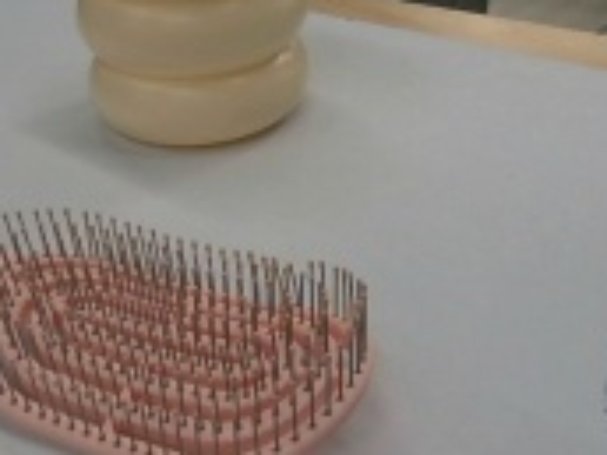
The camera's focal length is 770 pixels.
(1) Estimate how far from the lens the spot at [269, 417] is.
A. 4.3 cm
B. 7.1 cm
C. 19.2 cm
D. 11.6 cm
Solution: C. 19.2 cm
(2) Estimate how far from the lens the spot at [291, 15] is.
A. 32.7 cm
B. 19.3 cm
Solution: A. 32.7 cm
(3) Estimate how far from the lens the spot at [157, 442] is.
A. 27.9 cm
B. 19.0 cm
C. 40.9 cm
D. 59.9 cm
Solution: B. 19.0 cm
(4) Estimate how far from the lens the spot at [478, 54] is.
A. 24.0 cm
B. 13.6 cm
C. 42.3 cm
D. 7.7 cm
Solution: C. 42.3 cm
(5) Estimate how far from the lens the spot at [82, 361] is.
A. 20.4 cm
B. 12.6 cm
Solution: A. 20.4 cm
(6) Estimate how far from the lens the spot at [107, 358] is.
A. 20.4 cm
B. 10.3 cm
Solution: A. 20.4 cm
